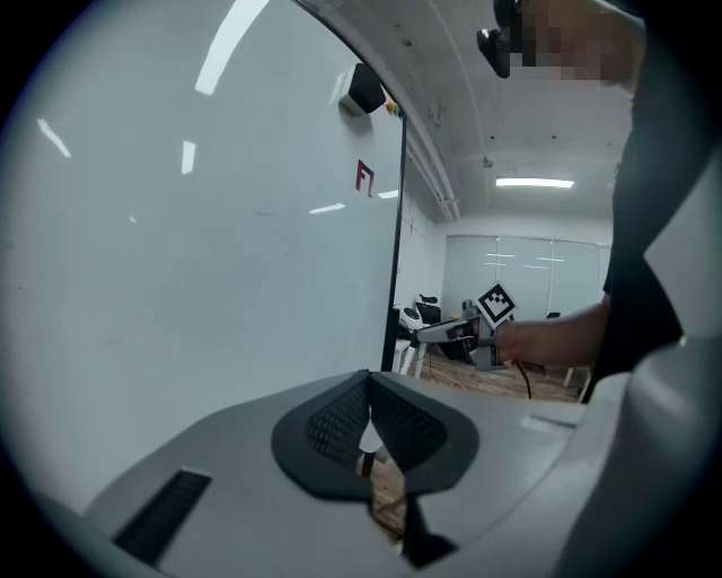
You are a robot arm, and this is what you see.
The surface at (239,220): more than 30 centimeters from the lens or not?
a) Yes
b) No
b
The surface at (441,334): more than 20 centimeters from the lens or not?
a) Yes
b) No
a
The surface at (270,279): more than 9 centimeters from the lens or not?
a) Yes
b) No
a
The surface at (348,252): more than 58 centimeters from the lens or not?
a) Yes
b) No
b
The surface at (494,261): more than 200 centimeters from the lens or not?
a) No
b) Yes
b
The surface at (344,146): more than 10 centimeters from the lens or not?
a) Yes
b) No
a
